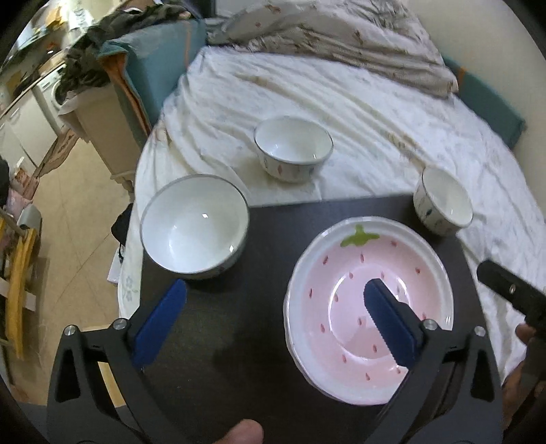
Question: What's the 3D distance the dark board near column 266, row 245 to the rumpled bedsheet near column 375, row 119 (cm)? Number only.
Answer: 39.8

Question: Depth to the dark board near column 266, row 245, please. Measure in cm. Number only.
Answer: 24.9

Question: Estimate how far from the lens the rumpled bedsheet near column 375, row 119 is. Measure in cm. Number only.
Answer: 41.4

Question: How much distance separates the camera from the white bowl near column 194, row 224 (cm)? Number only.
Answer: 23.6

Question: Estimate depth: the pink strawberry plate near column 344, row 273. Measure in cm. Number only.
Answer: 21.2

Question: How far off is point column 113, row 301 from whoever took this picture (cm)? Number only.
Answer: 58.7

Question: Roughly how far is the white bowl near column 194, row 224 from the pink strawberry plate near column 344, row 273 in the actual scene (cm)? Number only.
Answer: 17.9

